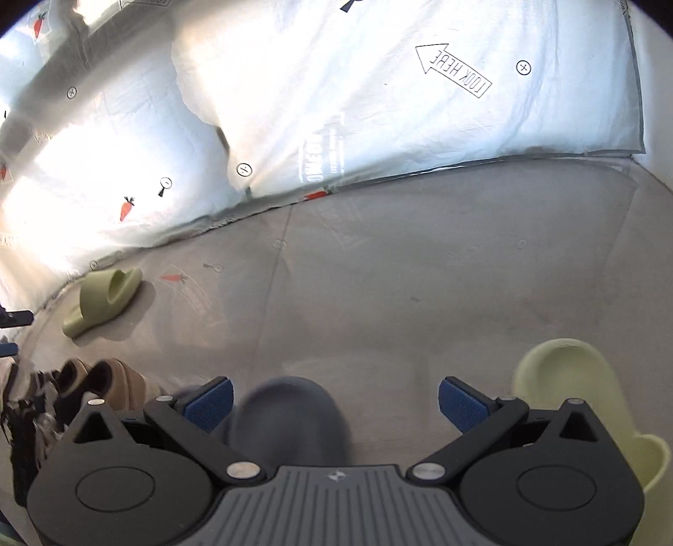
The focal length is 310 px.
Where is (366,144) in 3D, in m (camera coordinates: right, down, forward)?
(0.053, -0.277, 0.493)

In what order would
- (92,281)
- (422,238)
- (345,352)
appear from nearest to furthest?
(345,352), (422,238), (92,281)

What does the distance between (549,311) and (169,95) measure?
649 millimetres

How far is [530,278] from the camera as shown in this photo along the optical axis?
301mm

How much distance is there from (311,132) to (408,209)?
0.719ft

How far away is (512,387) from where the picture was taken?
0.23m

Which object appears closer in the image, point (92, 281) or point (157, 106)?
point (157, 106)

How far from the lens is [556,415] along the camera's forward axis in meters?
0.07

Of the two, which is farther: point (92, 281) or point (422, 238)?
point (92, 281)

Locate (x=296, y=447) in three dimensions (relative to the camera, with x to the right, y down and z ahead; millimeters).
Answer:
(-30, 110, 221)

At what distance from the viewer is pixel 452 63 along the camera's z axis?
35.9 centimetres

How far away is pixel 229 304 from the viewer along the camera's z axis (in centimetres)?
41.5

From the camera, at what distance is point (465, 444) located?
0.209 ft

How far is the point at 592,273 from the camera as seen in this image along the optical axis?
27.5 centimetres

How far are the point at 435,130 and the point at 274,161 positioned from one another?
0.965 ft

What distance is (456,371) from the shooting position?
0.26m

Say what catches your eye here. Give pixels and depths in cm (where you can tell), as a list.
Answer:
- matching green sandal (589,399)
- dark grey slide (290,420): 23.6 cm

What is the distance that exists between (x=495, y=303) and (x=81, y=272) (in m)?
1.03
